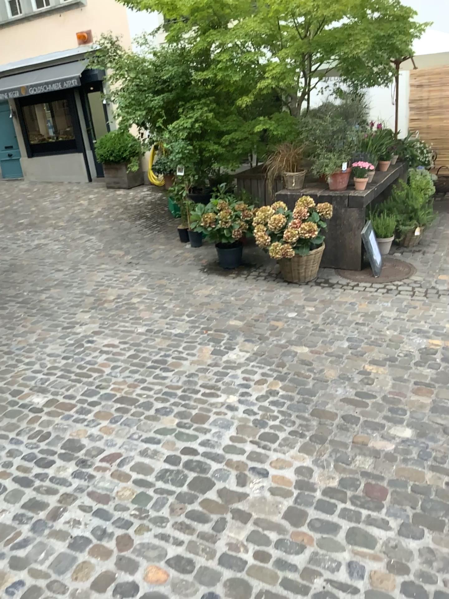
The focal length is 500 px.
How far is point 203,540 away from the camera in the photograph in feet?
6.28

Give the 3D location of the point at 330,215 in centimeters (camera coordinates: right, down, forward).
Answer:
(104, -76, 486)

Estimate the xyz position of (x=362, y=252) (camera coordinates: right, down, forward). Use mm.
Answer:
(1363, -394, 4895)

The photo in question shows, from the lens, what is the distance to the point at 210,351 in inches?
136

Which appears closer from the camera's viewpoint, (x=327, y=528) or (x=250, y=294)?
(x=327, y=528)

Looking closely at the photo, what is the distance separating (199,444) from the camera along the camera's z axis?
247 cm

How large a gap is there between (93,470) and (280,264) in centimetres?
293

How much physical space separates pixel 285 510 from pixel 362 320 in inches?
80.2

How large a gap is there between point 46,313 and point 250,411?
2448 millimetres

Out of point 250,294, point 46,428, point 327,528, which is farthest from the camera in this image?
point 250,294

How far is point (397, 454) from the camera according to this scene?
7.58 ft

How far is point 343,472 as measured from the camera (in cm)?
222

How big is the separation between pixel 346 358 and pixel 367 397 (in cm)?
49

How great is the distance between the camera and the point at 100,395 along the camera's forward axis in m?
2.98

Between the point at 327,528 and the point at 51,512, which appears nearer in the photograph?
the point at 327,528

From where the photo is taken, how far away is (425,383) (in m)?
2.86

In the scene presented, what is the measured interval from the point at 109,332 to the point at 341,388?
1.88 m

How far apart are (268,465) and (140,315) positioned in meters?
2.18

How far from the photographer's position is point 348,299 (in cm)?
424

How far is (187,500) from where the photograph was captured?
212 cm

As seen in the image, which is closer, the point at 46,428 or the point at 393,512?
the point at 393,512

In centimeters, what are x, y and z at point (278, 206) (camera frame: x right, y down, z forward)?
(52, -82, 473)

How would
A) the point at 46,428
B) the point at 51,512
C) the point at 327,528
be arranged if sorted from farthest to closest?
the point at 46,428, the point at 51,512, the point at 327,528
